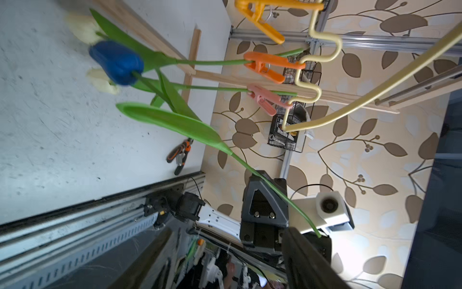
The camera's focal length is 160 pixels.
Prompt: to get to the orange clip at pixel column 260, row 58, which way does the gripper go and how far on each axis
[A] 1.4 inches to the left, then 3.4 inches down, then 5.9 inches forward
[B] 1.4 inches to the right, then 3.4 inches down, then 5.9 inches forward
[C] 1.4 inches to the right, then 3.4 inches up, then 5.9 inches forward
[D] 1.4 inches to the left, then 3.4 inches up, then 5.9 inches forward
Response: C

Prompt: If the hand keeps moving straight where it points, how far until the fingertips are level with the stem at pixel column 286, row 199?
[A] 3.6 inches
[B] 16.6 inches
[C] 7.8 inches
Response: A

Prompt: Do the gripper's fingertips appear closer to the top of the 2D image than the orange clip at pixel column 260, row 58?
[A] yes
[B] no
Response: B

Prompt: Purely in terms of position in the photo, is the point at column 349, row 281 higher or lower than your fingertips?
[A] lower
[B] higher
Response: A

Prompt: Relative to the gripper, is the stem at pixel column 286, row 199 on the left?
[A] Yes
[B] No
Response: B

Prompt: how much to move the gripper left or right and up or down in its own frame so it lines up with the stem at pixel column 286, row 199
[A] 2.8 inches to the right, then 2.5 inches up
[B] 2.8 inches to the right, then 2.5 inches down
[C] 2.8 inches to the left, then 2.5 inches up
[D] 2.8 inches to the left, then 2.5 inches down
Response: B

